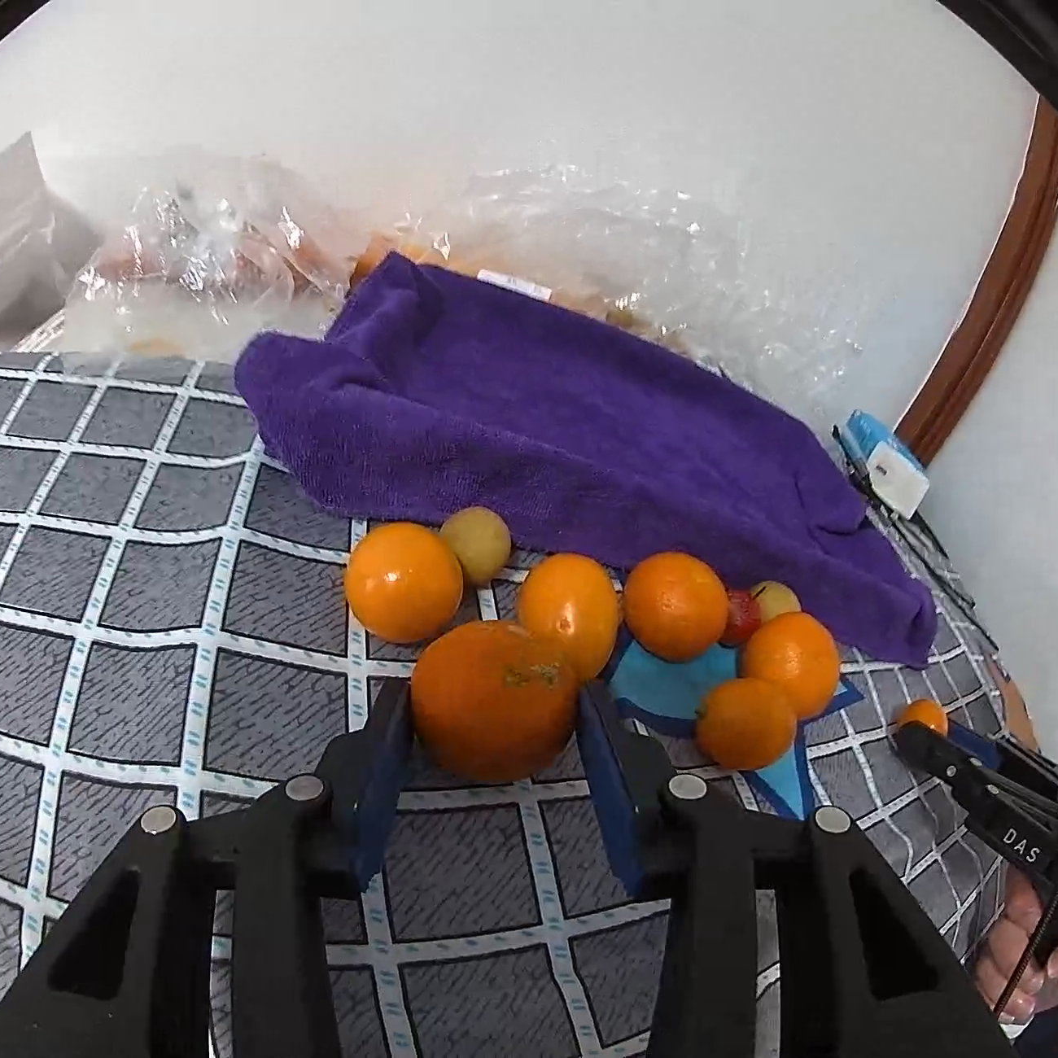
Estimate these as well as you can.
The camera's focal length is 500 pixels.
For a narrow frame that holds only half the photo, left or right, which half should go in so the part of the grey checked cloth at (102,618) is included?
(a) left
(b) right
a

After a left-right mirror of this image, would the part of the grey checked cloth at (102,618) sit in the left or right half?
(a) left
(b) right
b

